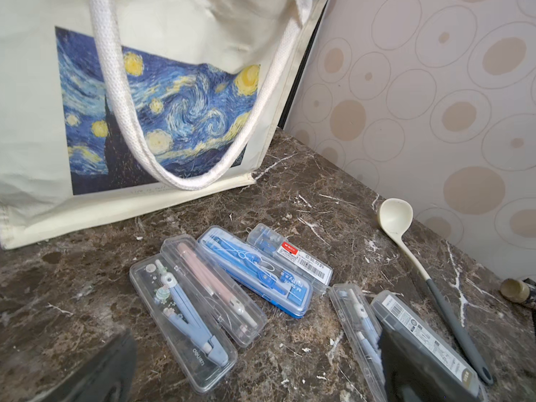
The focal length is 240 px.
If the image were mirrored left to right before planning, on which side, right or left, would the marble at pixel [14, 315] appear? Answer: Right
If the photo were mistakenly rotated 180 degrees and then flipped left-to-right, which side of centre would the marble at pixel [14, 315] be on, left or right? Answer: Left
